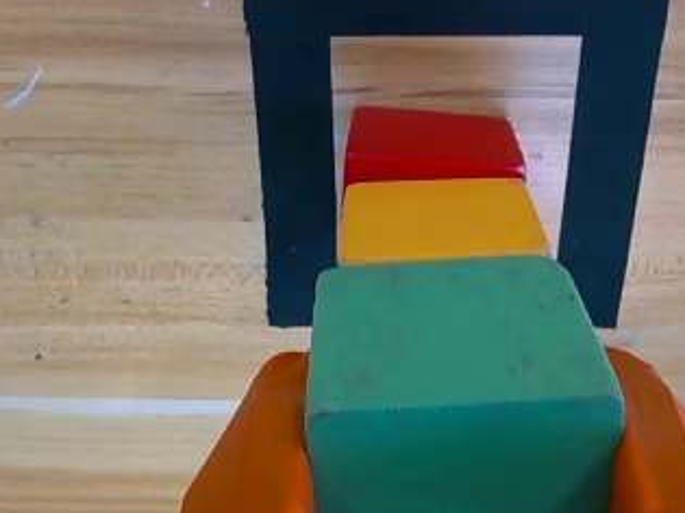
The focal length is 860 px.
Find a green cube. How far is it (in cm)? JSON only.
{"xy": [453, 392], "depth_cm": 11.2}
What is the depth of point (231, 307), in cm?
25.0
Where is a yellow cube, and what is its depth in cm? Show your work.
Location: (444, 218)
Opposite edges: (342, 224), (538, 214)
Size in pixels = √((538 - 342)² + (224 - 214)²) = 196 px
Physical size ≈ 3.7 cm
Distance from the camera = focal length · physical size / size in pixels = 860 · 3.7 / 196 = 16.2 cm
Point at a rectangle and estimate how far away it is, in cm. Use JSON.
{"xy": [618, 85], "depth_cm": 21.7}
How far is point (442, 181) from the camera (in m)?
0.174
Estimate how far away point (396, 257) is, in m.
0.148
